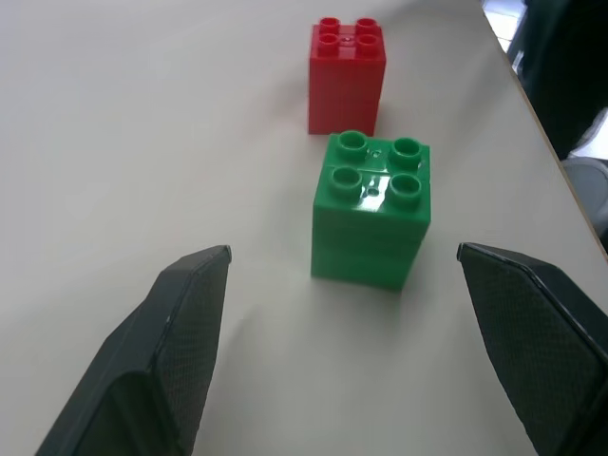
What depth would a depth sensor at the camera report for the green cube seen at (370,211)? Measure in millimetres. -> Seen from the camera, the green cube seen at (370,211) lies at a depth of 100 mm.
What depth would a depth sensor at the camera report for the spot at pixel (213,351)? Measure in millimetres. -> Seen from the camera, the spot at pixel (213,351) lies at a depth of 81 mm.
What depth would a depth sensor at the camera report for the spot at pixel (372,213)? Measure in millimetres. -> Seen from the camera, the spot at pixel (372,213) lies at a depth of 100 mm.
What depth would a depth sensor at the camera report for the spot at pixel (161,332)? Measure in millimetres. -> Seen from the camera, the spot at pixel (161,332) lies at a depth of 61 mm.
What depth would a depth sensor at the camera report for the spot at pixel (531,114)? Measure in millimetres. -> Seen from the camera, the spot at pixel (531,114) lies at a depth of 190 mm.
What depth would a depth sensor at the camera report for the spot at pixel (283,408)? Measure in millimetres. -> Seen from the camera, the spot at pixel (283,408) lies at a depth of 98 mm.
